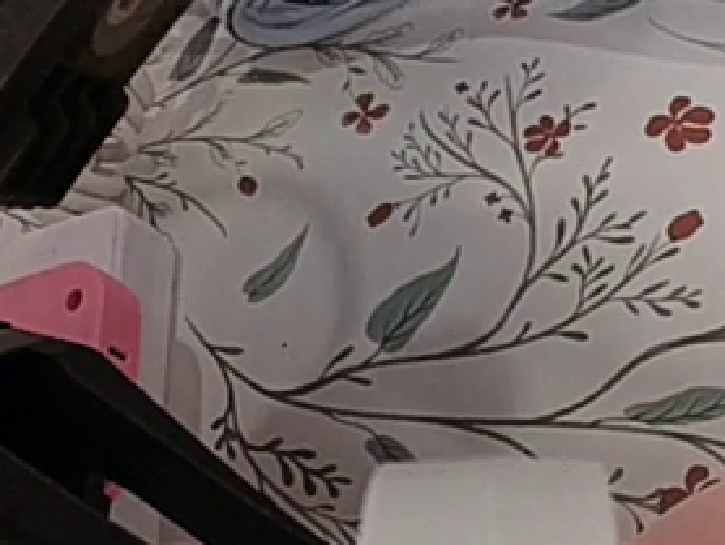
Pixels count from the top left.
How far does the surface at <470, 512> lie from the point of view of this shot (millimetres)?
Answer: About 70 mm.
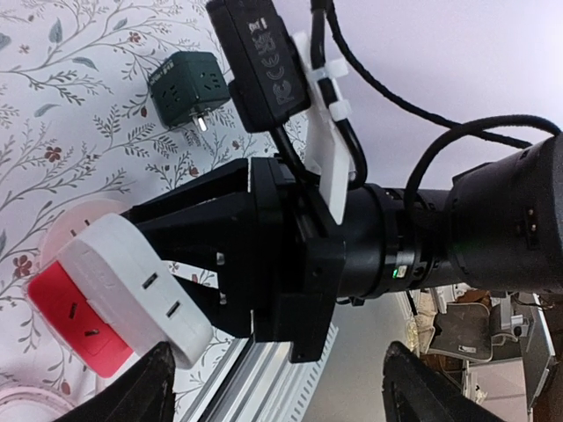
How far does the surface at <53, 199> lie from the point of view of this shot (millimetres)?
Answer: About 180 mm.
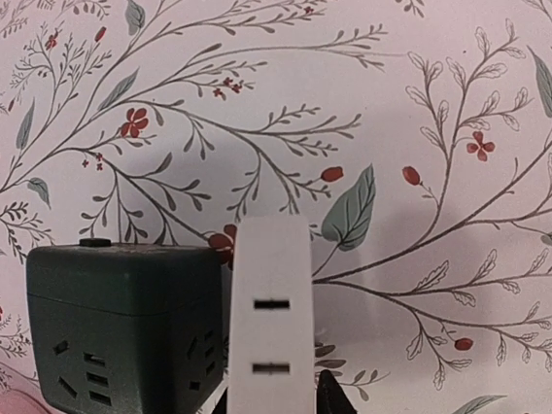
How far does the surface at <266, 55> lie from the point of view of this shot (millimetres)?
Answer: About 134 mm.
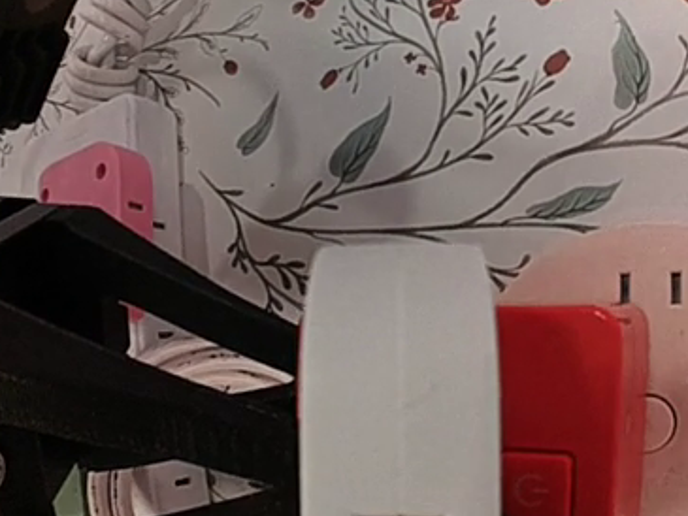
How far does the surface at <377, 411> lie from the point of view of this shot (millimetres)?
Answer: About 69 mm.
